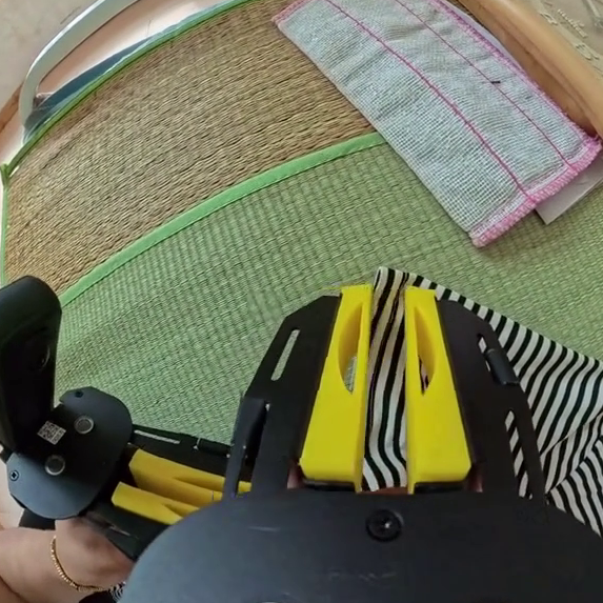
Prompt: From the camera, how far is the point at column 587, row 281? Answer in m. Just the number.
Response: 0.171

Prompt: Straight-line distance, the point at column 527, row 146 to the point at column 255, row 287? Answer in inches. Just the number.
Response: 10.3

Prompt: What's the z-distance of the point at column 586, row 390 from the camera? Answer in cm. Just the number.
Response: 15.7

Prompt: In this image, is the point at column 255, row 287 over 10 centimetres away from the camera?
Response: Yes.

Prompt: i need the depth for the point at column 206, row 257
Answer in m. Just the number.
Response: 0.255

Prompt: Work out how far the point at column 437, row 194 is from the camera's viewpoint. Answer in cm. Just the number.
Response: 20.5

